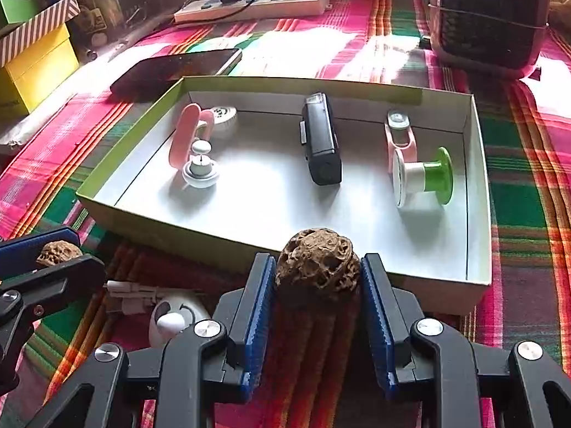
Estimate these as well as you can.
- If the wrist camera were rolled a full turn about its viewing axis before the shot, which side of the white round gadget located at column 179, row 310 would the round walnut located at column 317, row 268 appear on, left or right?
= right
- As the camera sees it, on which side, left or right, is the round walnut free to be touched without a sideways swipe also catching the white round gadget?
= right
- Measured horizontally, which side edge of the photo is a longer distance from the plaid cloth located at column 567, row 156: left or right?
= left
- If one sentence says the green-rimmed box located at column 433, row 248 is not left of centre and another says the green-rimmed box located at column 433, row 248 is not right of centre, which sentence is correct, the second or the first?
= the first
